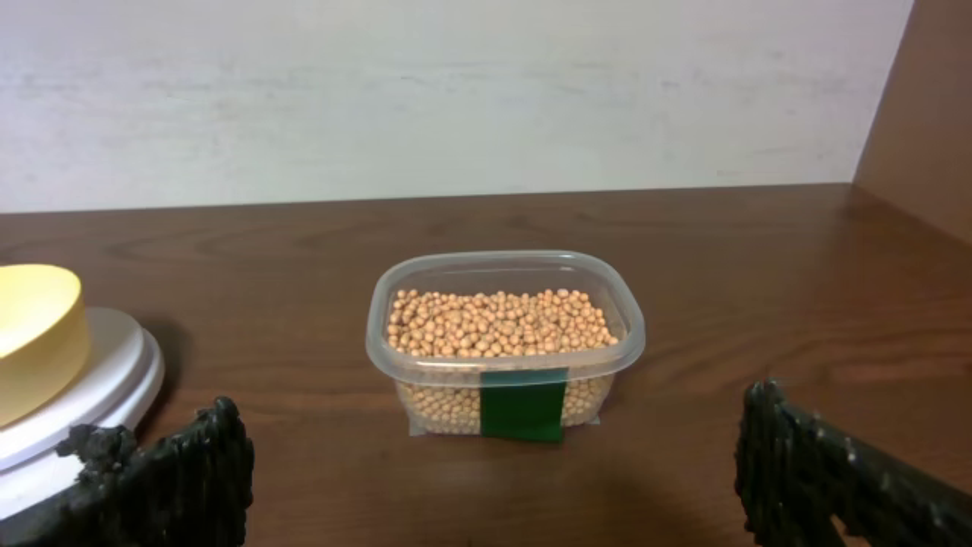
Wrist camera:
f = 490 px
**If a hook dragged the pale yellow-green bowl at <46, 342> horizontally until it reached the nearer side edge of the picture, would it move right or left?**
left

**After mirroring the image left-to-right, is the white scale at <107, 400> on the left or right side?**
right

